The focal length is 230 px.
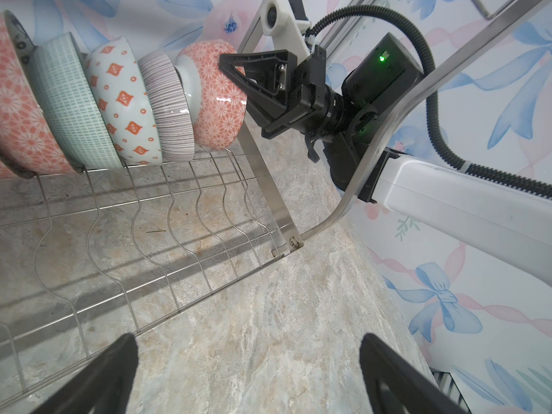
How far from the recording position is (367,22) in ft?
1.749

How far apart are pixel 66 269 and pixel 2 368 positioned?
80mm

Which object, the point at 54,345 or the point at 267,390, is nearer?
the point at 54,345

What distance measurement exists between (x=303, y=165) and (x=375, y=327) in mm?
334

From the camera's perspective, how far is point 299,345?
1.116ft

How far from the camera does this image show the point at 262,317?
32.2cm

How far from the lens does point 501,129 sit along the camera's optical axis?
43.4 cm

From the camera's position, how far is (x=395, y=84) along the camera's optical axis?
0.252m

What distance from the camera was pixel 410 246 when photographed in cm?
55.2

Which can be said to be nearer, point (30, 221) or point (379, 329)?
point (30, 221)

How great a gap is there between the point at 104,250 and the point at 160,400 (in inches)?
6.10

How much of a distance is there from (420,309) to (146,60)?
66.5 cm

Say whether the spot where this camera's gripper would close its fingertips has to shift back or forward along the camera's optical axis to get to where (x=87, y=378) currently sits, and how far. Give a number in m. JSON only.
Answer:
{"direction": "back", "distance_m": 0.030}

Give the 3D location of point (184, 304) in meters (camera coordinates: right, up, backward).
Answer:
(-0.110, -0.109, -0.265)

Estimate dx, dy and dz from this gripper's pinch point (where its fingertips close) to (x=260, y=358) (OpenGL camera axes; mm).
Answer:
(-11, -131, -204)

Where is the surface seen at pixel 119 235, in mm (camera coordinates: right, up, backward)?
(-182, -31, -250)

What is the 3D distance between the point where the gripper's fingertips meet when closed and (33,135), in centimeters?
19.8

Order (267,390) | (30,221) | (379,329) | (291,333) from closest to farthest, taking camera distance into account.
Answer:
(30,221) → (267,390) → (291,333) → (379,329)

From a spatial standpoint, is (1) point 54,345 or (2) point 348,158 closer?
(1) point 54,345

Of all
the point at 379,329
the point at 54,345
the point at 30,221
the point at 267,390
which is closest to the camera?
the point at 54,345

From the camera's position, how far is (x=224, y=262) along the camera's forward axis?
319 millimetres

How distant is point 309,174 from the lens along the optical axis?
0.534 m

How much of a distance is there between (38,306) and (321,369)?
35.2cm

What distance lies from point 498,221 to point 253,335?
271 millimetres

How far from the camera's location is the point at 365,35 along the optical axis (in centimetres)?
54.1

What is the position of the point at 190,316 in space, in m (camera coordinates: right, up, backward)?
(-0.102, -0.122, -0.264)

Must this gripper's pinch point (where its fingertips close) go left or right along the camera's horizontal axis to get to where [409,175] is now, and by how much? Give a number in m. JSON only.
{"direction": "right", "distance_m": 0.139}
